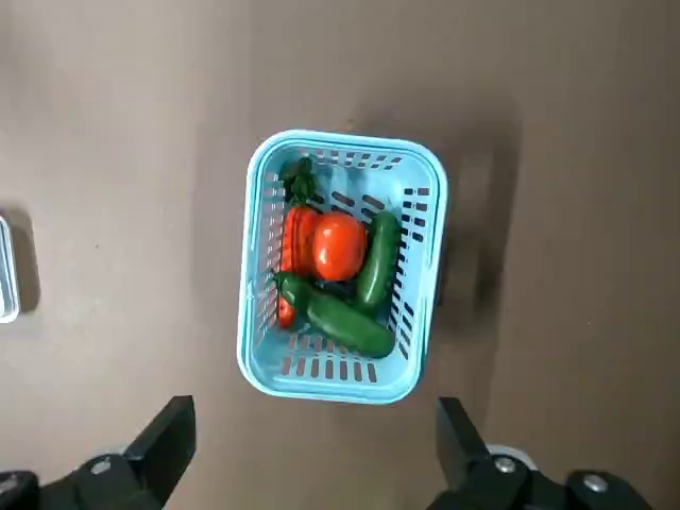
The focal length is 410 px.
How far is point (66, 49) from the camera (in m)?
0.52
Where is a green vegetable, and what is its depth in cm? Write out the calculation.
Pixel: (326, 312)
Opposite edges: (275, 281), (389, 353)
Apparent size = √((389 − 275)² + (353 − 281)²) = 135 px
Real size ≈ 16.8 cm
Distance = focal length × real size / apparent size = 410 × 16.8 / 135 = 51.0 cm
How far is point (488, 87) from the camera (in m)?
0.54
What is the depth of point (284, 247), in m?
0.53
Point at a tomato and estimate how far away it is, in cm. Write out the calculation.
Pixel: (338, 247)
Opposite edges: (333, 280), (344, 214)
Apparent size = √((344 − 333)² + (280 − 214)²) = 67 px
Real size ≈ 8.2 cm
Distance = focal length × real size / apparent size = 410 × 8.2 / 67 = 50.2 cm
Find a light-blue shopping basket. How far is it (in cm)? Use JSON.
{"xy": [367, 175], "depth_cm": 55.1}
